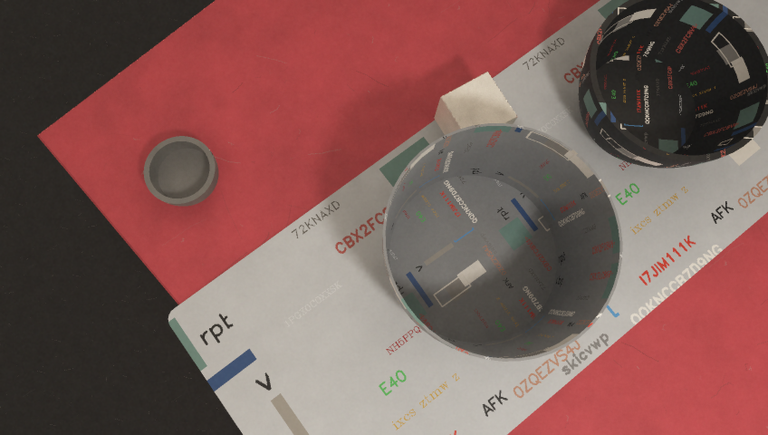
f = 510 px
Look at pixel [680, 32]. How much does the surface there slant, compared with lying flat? 74°
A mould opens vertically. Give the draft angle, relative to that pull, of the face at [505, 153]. 3°
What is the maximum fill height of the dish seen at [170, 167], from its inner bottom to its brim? 14 mm
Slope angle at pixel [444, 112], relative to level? 90°
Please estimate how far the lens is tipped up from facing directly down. 12°
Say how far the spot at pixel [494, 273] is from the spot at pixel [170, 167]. 291 mm
